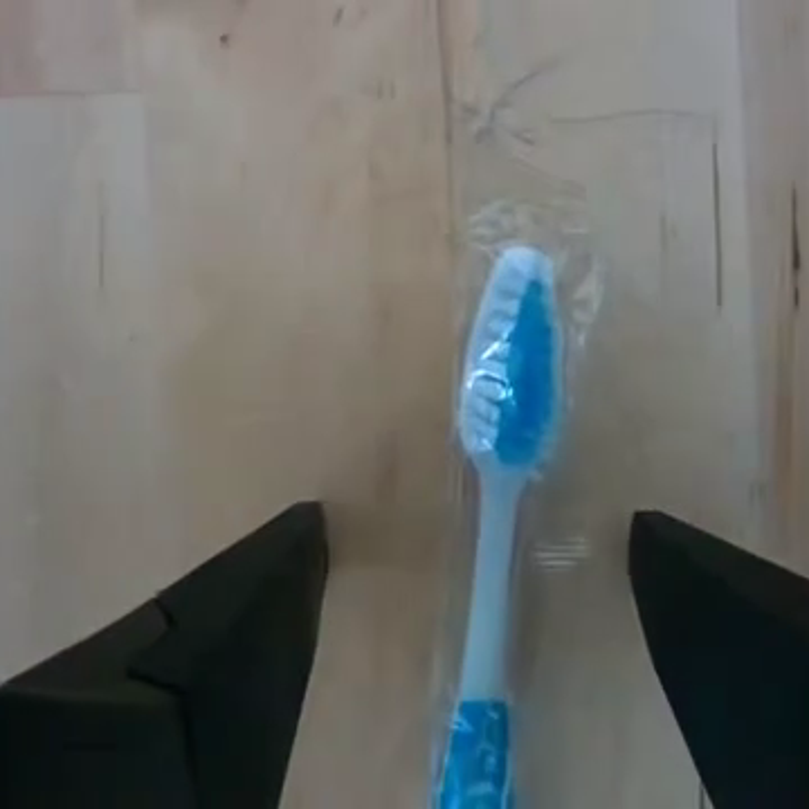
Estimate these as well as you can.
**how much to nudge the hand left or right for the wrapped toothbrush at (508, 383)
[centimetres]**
0.4 cm to the right

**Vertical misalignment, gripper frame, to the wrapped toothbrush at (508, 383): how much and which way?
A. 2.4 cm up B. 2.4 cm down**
A

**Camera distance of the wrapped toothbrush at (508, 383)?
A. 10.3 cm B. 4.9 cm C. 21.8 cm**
A

